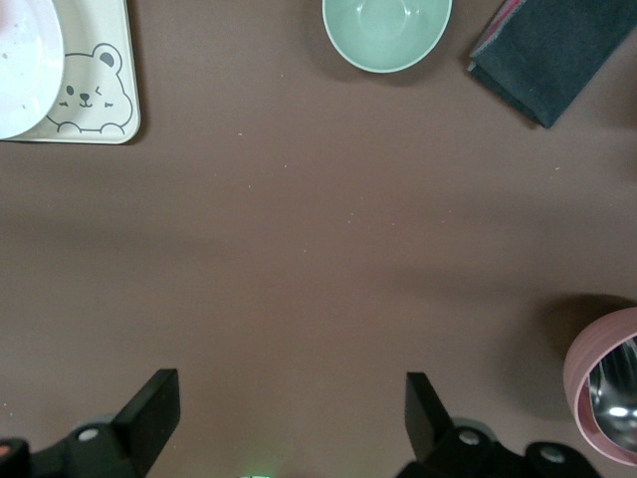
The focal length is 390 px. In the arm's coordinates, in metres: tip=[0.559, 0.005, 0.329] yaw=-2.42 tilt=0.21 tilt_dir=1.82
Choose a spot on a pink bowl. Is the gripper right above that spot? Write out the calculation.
Pink bowl: at (615, 328)
Spot straight below the gripper: (334, 208)
Offset right in the picture ≈ 0.317 m
Offset up in the picture ≈ -0.115 m
Picture right, in the arm's axes = (cos(yaw), sin(yaw)) = (cos(-2.42), sin(-2.42)) = (-0.751, -0.661)
Picture up, in the arm's axes = (-sin(yaw), cos(yaw)) = (0.661, -0.751)
Move = offset right · picture right + offset up · picture up = 0.317 · (-0.751, -0.661) + (-0.115) · (0.661, -0.751) = (-0.314, -0.123) m
Target = tip + move = (0.559, 0.005) + (-0.314, -0.123) = (0.245, -0.118) m
Length of the move = √((-0.314)² + (-0.123)²) = 0.337 m
Lined up (within 0.02 m)? 0.337 ≥ 0.02, so no
